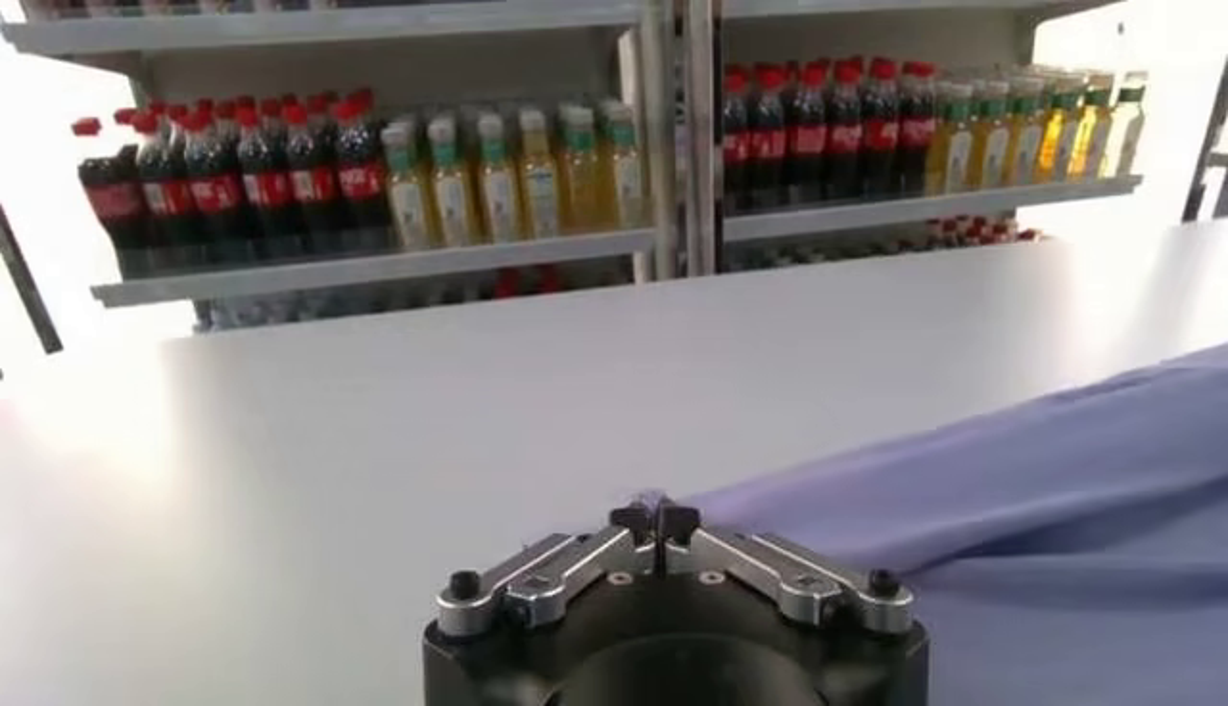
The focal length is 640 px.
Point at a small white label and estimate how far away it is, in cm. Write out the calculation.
Pixel: (495, 183)
Endpoints: (494, 174), (506, 242)
Size in pixels = √((506 - 494)² + (242 - 174)²) = 69 px
Real size ≈ 11.0 cm
Depth = focal length · real size / size in pixels = 640 · 11.0 / 69 = 102.0 cm
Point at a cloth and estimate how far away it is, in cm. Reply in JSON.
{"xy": [1042, 513], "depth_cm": 26.0}
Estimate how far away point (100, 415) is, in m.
0.398
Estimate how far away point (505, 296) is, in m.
1.165
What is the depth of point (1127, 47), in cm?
124.4
